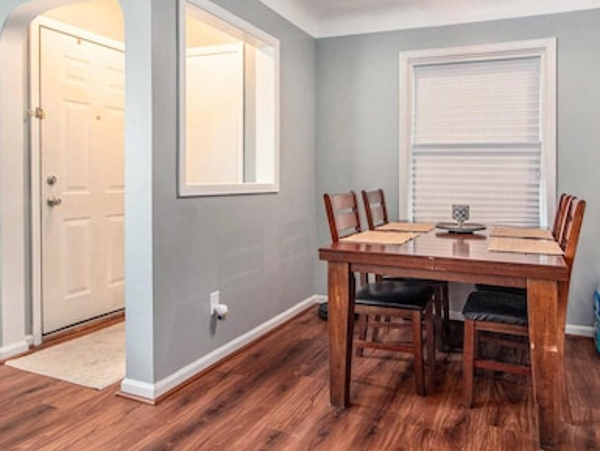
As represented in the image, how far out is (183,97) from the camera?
8.17 feet

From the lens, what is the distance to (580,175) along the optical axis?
130 inches

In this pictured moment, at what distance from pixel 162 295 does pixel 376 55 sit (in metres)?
2.52

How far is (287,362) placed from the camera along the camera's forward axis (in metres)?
2.88

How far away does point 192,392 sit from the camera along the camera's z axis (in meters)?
2.51

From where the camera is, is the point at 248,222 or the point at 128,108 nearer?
the point at 128,108

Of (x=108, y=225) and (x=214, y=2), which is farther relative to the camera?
(x=108, y=225)

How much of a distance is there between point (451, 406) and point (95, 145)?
9.28 ft

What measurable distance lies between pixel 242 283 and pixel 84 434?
121 cm

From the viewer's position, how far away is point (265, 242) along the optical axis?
336 centimetres

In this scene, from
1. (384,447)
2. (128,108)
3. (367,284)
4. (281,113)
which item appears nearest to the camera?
(384,447)

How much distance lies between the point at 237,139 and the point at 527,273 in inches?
95.2

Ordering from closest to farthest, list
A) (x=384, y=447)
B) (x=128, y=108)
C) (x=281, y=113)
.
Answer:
1. (x=384, y=447)
2. (x=128, y=108)
3. (x=281, y=113)

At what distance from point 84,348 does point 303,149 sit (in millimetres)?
2031

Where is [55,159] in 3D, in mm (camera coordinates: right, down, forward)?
(-1577, -428, 3232)

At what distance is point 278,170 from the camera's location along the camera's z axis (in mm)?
3477

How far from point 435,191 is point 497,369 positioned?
1839 mm

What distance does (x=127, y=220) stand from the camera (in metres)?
2.41

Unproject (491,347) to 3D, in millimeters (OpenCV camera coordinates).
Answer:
(1190, 748, 3091)

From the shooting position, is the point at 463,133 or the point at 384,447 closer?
the point at 384,447

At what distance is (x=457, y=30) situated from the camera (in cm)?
357

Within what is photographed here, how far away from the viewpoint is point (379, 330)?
3.40 metres

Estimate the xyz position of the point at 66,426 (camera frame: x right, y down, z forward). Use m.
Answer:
(-0.99, 0.84, 2.19)
